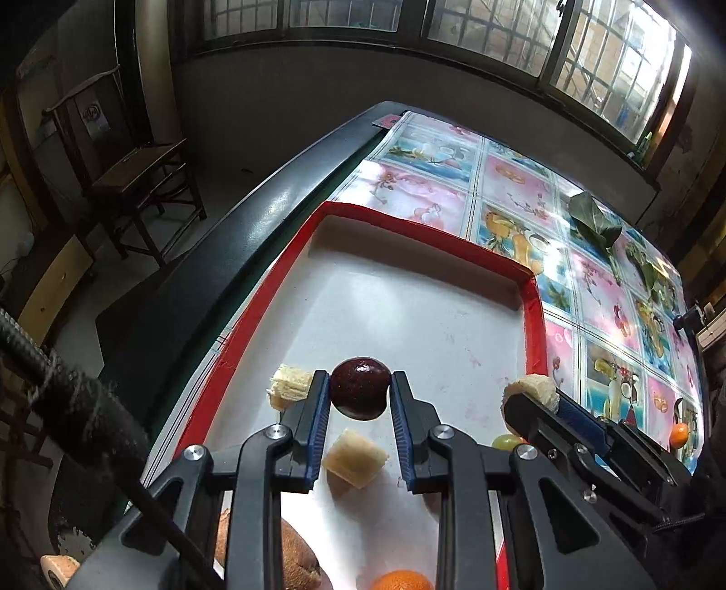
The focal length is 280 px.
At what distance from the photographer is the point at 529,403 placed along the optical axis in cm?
11.0

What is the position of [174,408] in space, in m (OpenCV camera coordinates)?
(-0.128, 0.070, 0.153)

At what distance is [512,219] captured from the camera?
31.0 centimetres

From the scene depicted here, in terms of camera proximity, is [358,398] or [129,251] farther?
[129,251]

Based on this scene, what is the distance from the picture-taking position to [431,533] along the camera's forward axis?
12.7 cm

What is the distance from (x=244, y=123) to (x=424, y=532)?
1722mm

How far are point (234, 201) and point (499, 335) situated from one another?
5.225ft

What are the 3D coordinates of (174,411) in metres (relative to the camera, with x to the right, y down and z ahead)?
(-0.127, 0.072, 0.151)

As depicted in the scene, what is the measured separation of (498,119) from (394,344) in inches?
47.31

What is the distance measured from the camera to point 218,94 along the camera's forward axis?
1.063 meters

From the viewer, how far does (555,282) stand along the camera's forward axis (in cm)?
26.0

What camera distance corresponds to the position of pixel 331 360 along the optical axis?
18.5 cm

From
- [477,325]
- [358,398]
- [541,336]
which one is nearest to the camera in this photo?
[358,398]

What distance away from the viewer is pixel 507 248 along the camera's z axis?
0.277 metres

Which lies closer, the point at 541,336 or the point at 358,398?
the point at 358,398

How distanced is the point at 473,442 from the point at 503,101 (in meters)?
1.279

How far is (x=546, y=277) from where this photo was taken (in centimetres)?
26.1

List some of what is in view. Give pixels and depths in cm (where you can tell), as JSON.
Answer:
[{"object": "brown rough-skinned fruit", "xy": [294, 558]}, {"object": "pale cut chunk", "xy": [356, 458], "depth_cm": 12.8}, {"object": "dark red plum", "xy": [361, 395], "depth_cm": 10.9}, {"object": "table", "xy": [603, 299]}, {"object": "small orange fruit", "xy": [679, 435]}, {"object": "shallow tray", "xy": [538, 318], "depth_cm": 19.5}]
